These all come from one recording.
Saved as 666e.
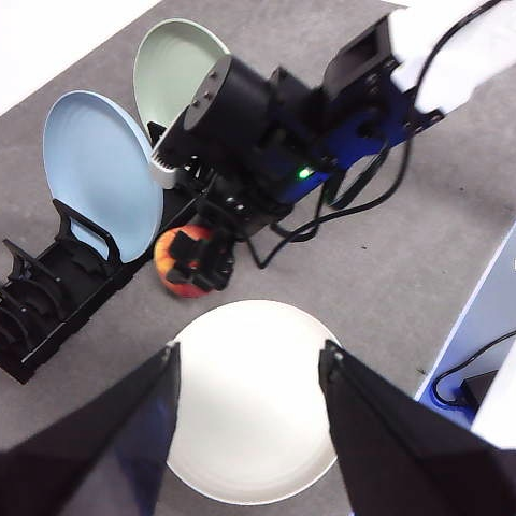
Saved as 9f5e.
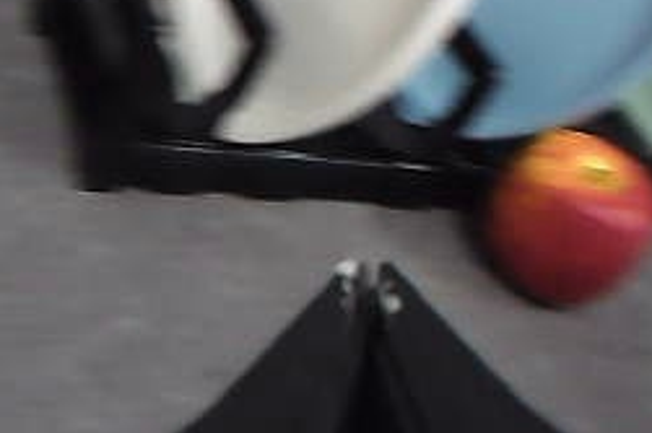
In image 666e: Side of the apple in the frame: left.
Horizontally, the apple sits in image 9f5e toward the right.
